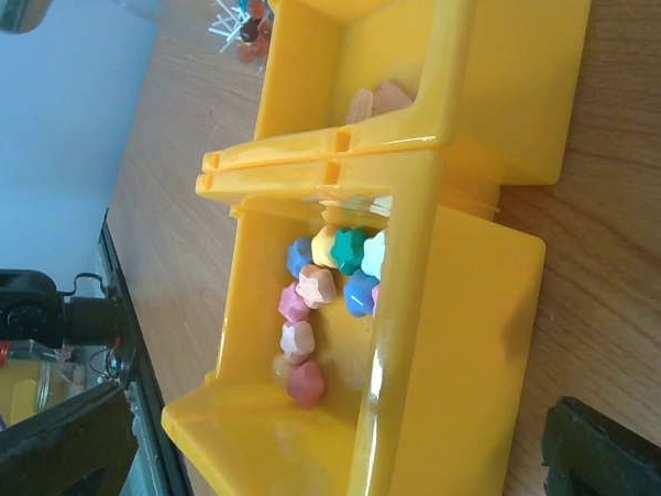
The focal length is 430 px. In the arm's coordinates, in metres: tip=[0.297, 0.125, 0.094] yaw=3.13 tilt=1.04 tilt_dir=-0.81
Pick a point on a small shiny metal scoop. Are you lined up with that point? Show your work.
Small shiny metal scoop: at (2, 21)
Going straight down, the gripper lands at: (410, 409)
Offset right in the picture ≈ -0.272 m
Offset up in the picture ≈ 0.240 m
Picture right, in the arm's axes = (cos(yaw), sin(yaw)) = (cos(3.13), sin(3.13)) = (-1.000, 0.012)
Picture up, in the arm's axes = (-sin(yaw), cos(yaw)) = (-0.012, -1.000)
Move = offset right × picture right + offset up × picture up = -0.272 × (-1.000, 0.012) + 0.240 × (-0.012, -1.000) = (0.269, -0.243) m
Target = tip + move = (0.297, 0.125) + (0.269, -0.243) = (0.566, -0.118) m
Length of the move = √(0.269² + (-0.243)²) = 0.363 m
Lined up (within 0.02 m)? 0.363 ≥ 0.02, so no
